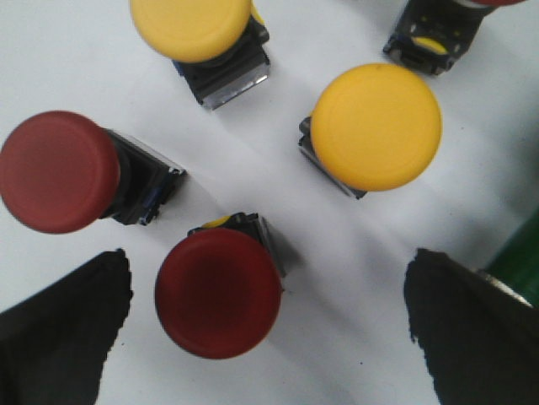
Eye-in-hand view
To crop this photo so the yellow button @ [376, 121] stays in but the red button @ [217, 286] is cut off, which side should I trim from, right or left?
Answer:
left
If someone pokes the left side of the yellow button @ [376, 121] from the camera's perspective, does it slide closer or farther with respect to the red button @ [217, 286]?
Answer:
farther
